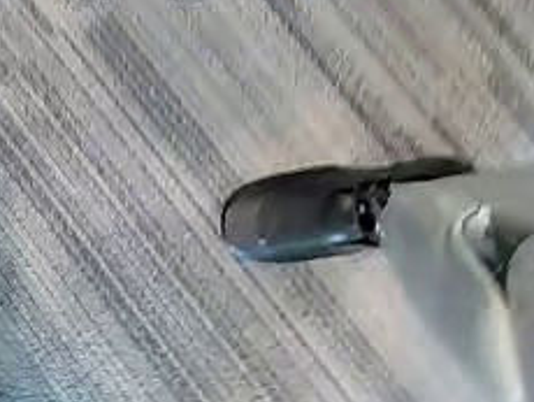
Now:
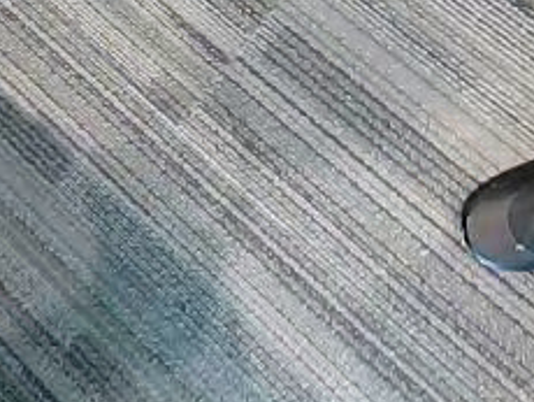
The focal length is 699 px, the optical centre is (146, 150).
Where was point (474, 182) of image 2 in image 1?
[239, 182]
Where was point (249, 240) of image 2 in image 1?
[40, 200]
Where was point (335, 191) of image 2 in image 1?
[125, 169]
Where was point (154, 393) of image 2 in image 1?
out of view
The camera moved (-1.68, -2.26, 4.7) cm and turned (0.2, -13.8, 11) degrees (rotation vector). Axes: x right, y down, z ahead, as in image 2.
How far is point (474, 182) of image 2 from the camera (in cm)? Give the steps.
Match in image 1: (239, 182)
Lens distortion: small
With the camera's turn undone = (239, 182) rotated by (-0.2, 13.8, -11) degrees = (424, 150)
Parallax in x = 424 − 474 = -50 px
Pixels from centre = 424 − 146 = 278 px
Depth = (focal length × move right − pixels from centre × move ahead) / parallax = (699 × (-1.68) − 278 × 4.7) / (-50) = (-1174.32 − 1306.6) / (-50) = -2480.92 / (-50) = 49.6 cm
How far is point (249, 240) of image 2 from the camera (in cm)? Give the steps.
Match in image 1: (40, 200)
Lens distortion: small
With the camera's turn undone = (40, 200) rotated by (-0.2, 13.8, -11) degrees = (220, 205)
Parallax in y = 205 − 240 = -35 px
Pixels from centre = 205 − 150 = 55 px
Depth = (focal length × move down − pixels from centre × move ahead) / parallax = (699 × (-2.26) − 55 × 4.7) / (-35) = (-1579.74 − 258.5) / (-35) = -1838.24 / (-35) = 52.5 cm
